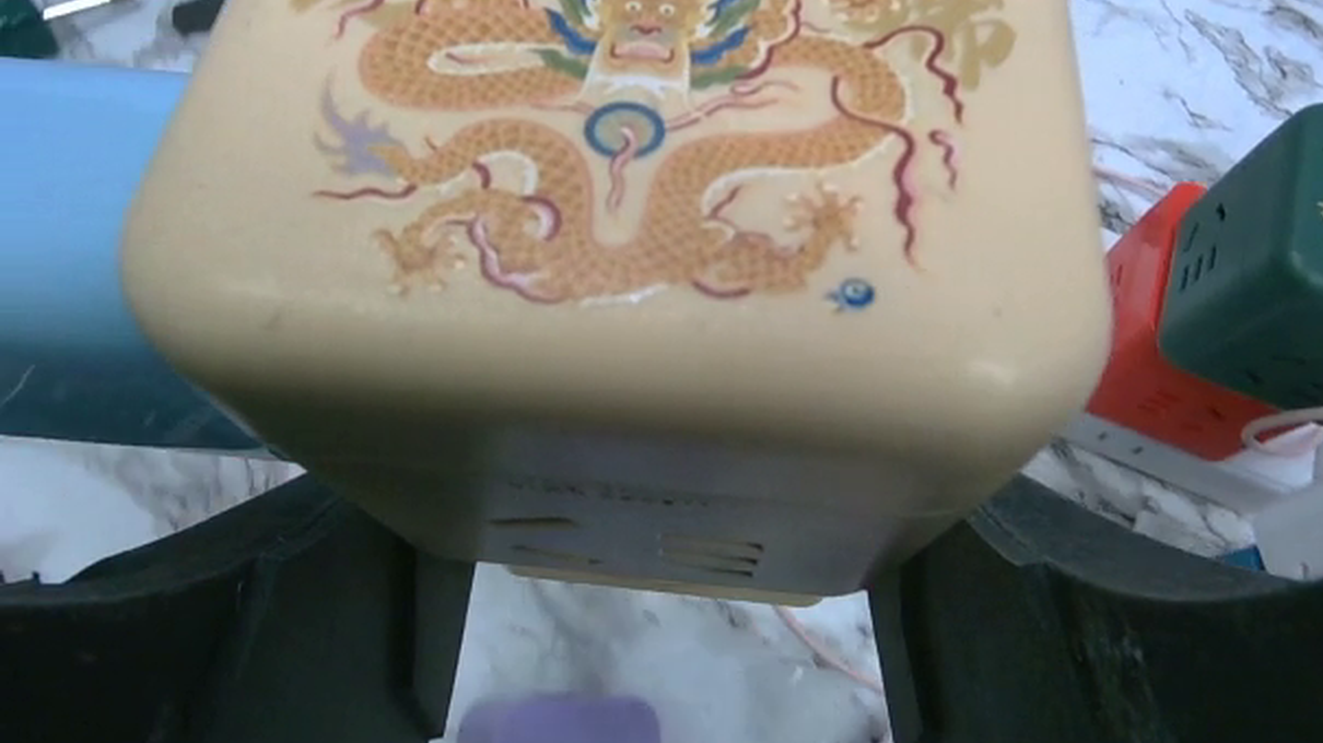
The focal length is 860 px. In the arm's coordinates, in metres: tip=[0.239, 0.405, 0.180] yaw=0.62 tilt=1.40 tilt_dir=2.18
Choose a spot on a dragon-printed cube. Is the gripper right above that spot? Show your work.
Dragon-printed cube: pixel (637, 134)
Where the gripper would land: (670, 404)
Gap right in the picture ≈ -0.003 m
Gap up in the picture ≈ -0.028 m, after correcting for the viewing angle (in raw pixels, the point is above the landing spot)
Picture right, in the arm's axes = (cos(yaw), sin(yaw)) = (cos(0.62), sin(0.62)) = (0.814, 0.581)
Picture up, in the arm's axes = (-sin(yaw), cos(yaw)) = (-0.581, 0.814)
Move = gap right × picture right + gap up × picture up = -0.003 × (0.814, 0.581) + (-0.028) × (-0.581, 0.814) = (0.014, -0.025) m
Goal = tip + move = (0.239, 0.405) + (0.014, -0.025) = (0.253, 0.380) m
Distance to move = √(0.014² + (-0.025)²) = 0.029 m
Lined up (within 0.02 m)? 0.029 ≥ 0.02, so no
